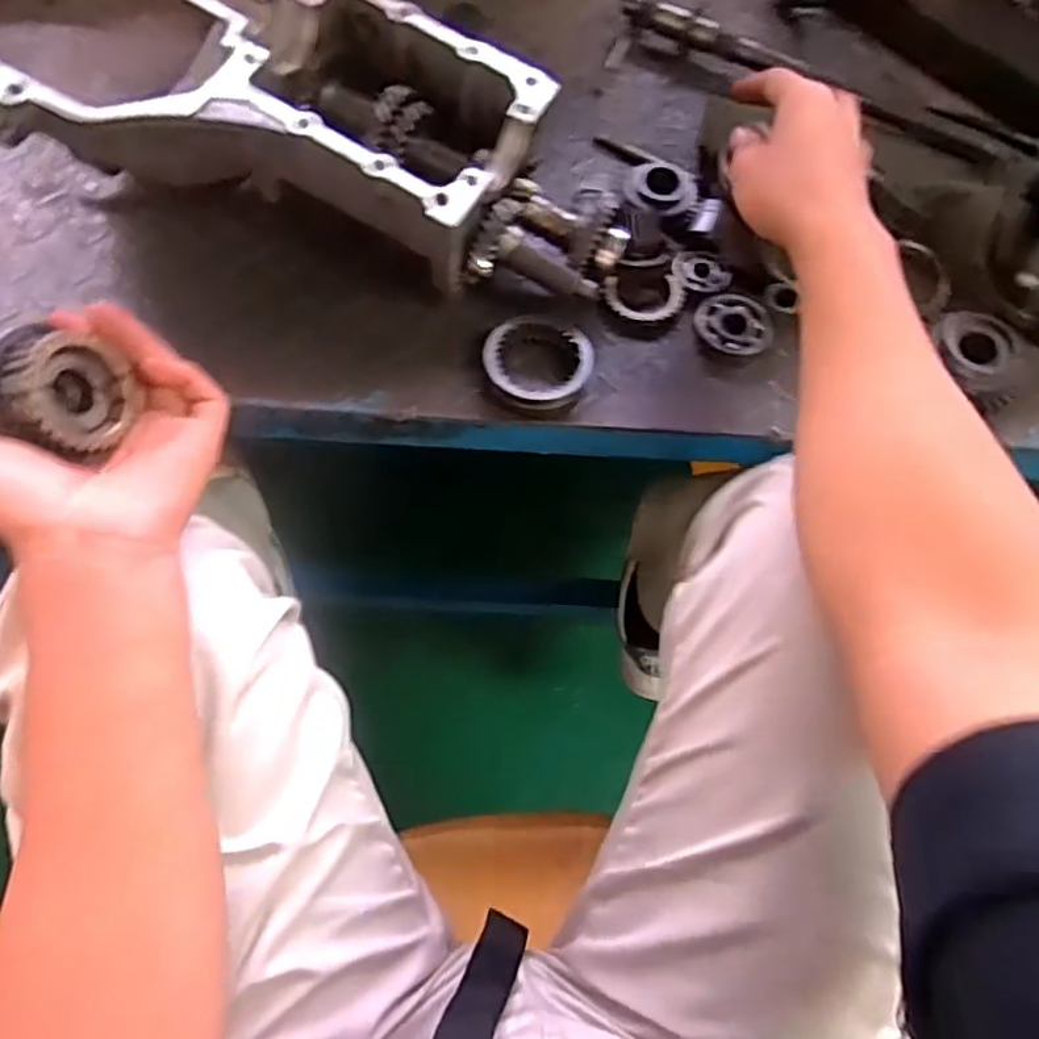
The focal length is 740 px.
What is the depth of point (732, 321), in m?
0.532
